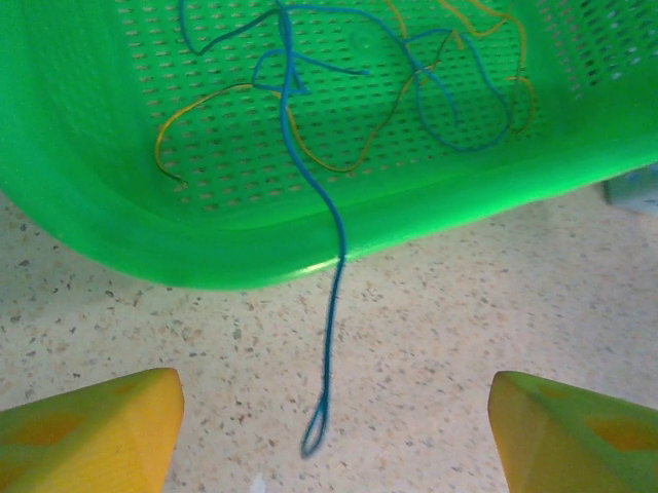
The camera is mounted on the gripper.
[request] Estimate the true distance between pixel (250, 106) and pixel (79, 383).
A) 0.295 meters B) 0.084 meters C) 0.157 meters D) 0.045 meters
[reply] C
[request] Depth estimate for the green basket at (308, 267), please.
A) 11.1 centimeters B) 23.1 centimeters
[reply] A
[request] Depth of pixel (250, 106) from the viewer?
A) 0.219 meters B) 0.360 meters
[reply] A
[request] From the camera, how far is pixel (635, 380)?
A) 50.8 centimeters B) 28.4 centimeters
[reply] B
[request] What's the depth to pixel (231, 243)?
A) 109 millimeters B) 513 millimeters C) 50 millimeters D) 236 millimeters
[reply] A
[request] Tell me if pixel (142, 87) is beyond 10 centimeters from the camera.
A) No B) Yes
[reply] B
